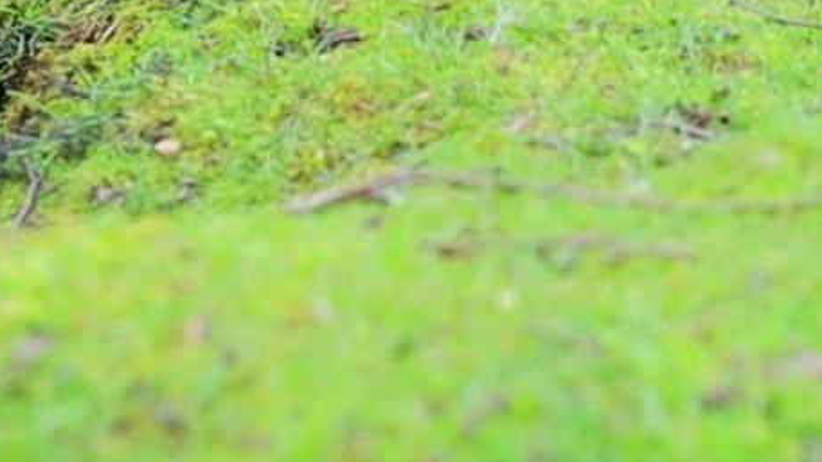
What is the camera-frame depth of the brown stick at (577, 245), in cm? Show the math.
Edges: (432, 245), (685, 247)
True size parallel to the image plane ≈ 29.4 cm
Apparent size = √((685 − 432)² + (247 − 245)²) = 253 px
Focal length ≈ 2010 px
Distance = focal length × true size ÷ apparent size = 2010 × 29.4 ÷ 253 = 233.6 cm
